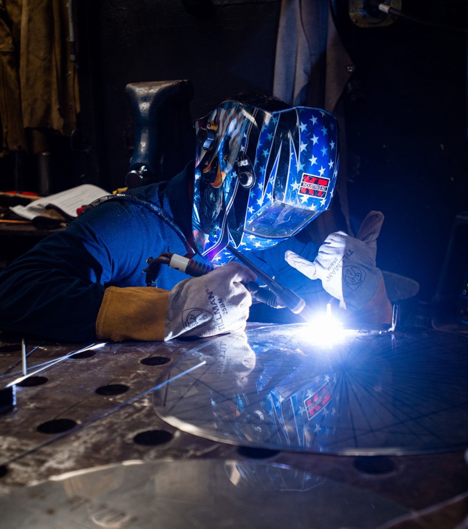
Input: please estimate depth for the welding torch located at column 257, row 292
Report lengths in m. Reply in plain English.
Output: It's 1.13 m away.
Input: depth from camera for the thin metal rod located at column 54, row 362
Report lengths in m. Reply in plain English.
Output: The thin metal rod located at column 54, row 362 sits about 0.99 m away.
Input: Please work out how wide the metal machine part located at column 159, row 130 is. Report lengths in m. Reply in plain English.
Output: About 0.14 m across.
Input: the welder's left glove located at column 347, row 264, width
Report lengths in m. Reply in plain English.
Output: I'd estimate 0.16 m.
